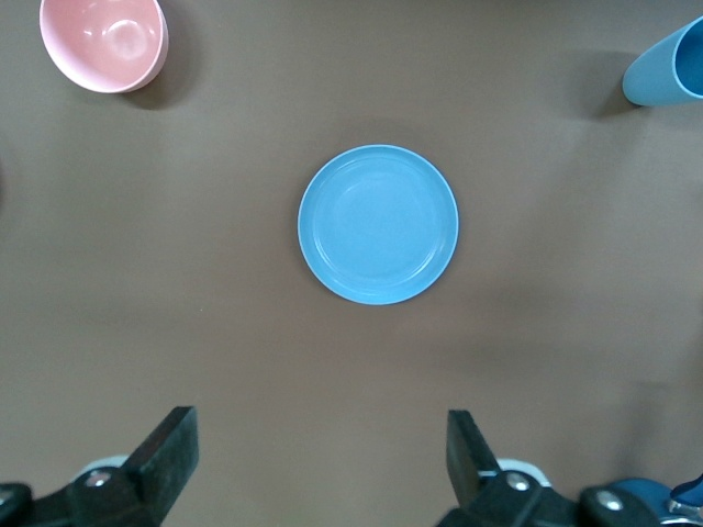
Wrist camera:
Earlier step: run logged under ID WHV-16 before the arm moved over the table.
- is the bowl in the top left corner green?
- No, the bowl in the top left is pink.
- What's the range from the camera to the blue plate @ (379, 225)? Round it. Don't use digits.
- Fifty-four centimetres
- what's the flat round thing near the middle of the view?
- a blue plate
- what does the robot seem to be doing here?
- It looks like a tableware handling task, with the open gripper facing some dishes on a plain surface.
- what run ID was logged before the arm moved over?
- WHV-16
